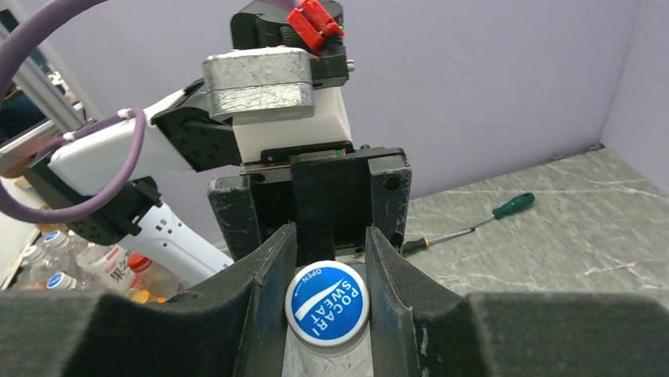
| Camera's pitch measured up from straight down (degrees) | 52° |
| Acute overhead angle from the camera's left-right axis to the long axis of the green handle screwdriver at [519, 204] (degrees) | 11° |
